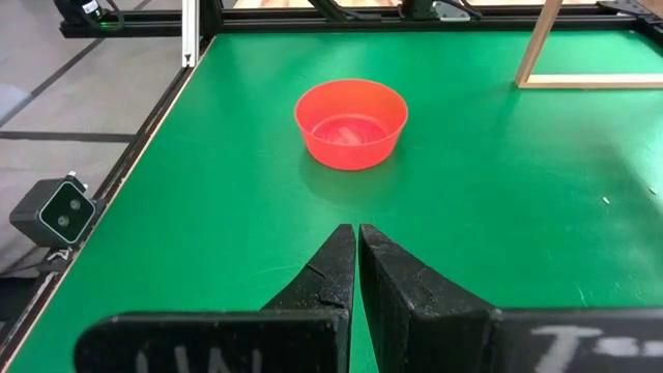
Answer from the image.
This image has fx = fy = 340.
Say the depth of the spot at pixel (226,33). 0.592 metres
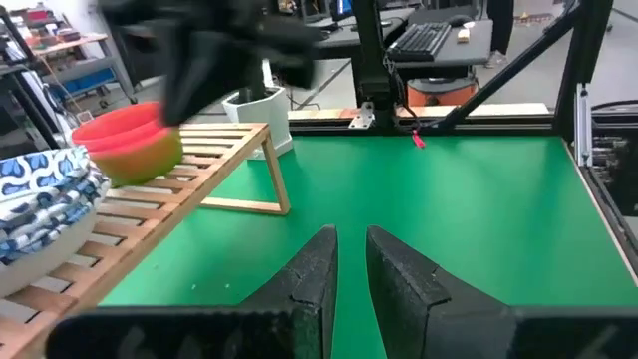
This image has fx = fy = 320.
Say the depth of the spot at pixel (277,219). 0.574 metres
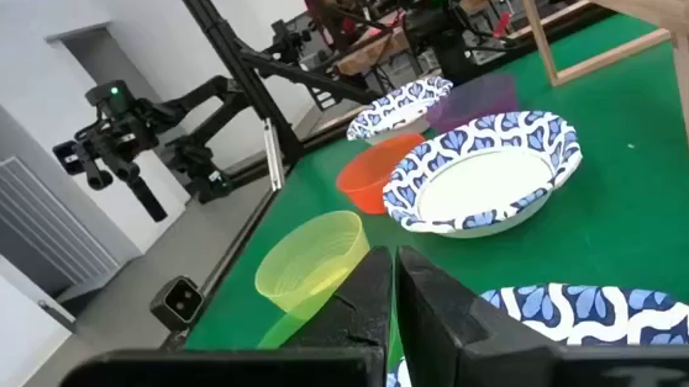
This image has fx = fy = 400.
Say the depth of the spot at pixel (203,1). 0.715 metres
